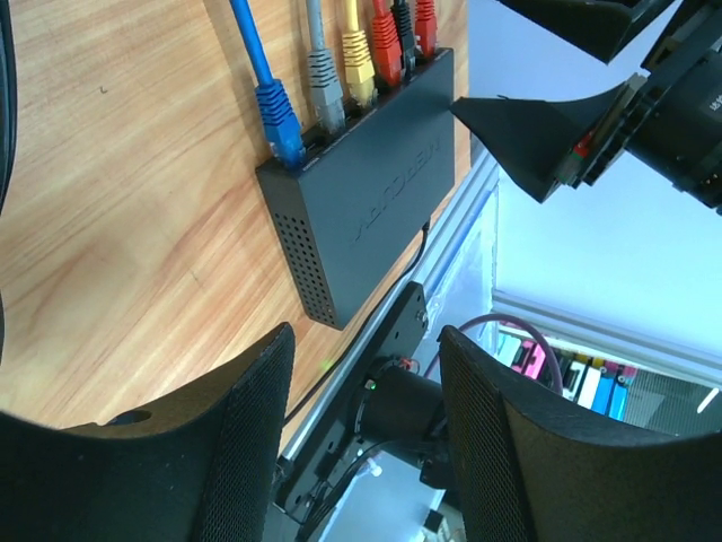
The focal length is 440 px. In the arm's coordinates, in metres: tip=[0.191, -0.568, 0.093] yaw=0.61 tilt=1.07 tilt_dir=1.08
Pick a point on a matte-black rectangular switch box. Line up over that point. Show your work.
Matte-black rectangular switch box: at (352, 208)
Going straight down, the gripper lands at: (206, 278)
Gap right in the picture ≈ 0.073 m
Gap up in the picture ≈ 0.016 m
Picture right, in the arm's axes = (cos(yaw), sin(yaw)) = (cos(0.61), sin(0.61)) = (0.820, 0.573)
Picture up, in the arm's axes = (-sin(yaw), cos(yaw)) = (-0.573, 0.820)
Move = gap right · picture right + gap up · picture up = 0.073 · (0.820, 0.573) + 0.016 · (-0.573, 0.820) = (0.051, 0.055) m
Target = tip + move = (0.191, -0.568) + (0.051, 0.055) = (0.242, -0.513) m
Length of the move = √(0.051² + 0.055²) = 0.075 m
Lined up before moving (within 0.02 m)? 0.075 ≥ 0.02, so no
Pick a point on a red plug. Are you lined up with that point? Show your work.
Red plug: at (424, 28)
Going straight down, the gripper lands at: (206, 278)
Gap right in the picture ≈ 0.160 m
Gap up in the picture ≈ 0.101 m
Picture right, in the arm's axes = (cos(yaw), sin(yaw)) = (cos(0.61), sin(0.61)) = (0.820, 0.573)
Picture up, in the arm's axes = (-sin(yaw), cos(yaw)) = (-0.573, 0.820)
Move = gap right · picture right + gap up · picture up = 0.160 · (0.820, 0.573) + 0.101 · (-0.573, 0.820) = (0.073, 0.174) m
Target = tip + move = (0.191, -0.568) + (0.073, 0.174) = (0.264, -0.394) m
Length of the move = √(0.073² + 0.174²) = 0.189 m
Lined up (within 0.02 m)? 0.189 ≥ 0.02, so no
